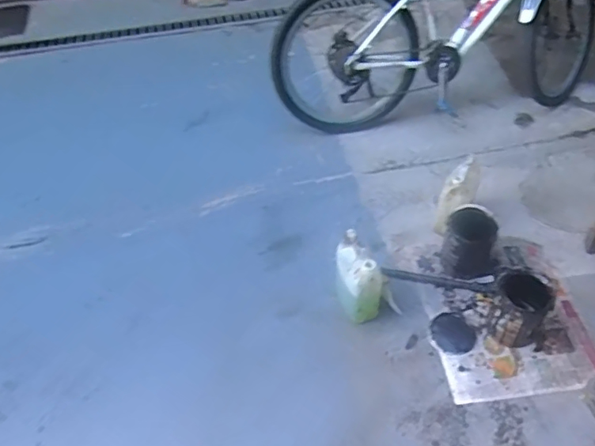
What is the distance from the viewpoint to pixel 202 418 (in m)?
1.614

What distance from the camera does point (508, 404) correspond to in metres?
1.620

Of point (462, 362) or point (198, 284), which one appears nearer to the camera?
point (462, 362)

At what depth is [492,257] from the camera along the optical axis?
1987 mm

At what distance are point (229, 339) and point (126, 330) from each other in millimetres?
363

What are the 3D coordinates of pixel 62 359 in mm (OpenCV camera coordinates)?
(-757, 440, 1759)

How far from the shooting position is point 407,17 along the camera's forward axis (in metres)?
2.326

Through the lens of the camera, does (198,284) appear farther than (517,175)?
No

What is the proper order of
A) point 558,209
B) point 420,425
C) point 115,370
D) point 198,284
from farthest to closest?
point 558,209 > point 198,284 > point 115,370 > point 420,425

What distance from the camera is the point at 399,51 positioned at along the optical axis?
238.5 centimetres

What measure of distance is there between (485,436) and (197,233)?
4.045 feet

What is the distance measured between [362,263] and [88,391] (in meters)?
0.940

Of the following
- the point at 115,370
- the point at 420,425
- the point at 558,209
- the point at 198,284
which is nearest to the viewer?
the point at 420,425

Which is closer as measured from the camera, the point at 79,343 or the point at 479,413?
the point at 479,413

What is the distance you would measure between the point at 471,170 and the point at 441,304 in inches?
19.49

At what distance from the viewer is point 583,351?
1.745m

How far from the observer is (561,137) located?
98.66 inches

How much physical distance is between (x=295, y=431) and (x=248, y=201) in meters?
0.989

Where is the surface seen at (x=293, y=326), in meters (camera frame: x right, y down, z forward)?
(-0.014, 0.352, 1.805)

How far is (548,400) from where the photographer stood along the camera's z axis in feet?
5.312

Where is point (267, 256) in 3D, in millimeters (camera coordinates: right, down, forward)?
(-111, 127, 2027)

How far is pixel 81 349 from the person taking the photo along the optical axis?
179.0 cm

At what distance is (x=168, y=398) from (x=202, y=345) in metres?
0.197
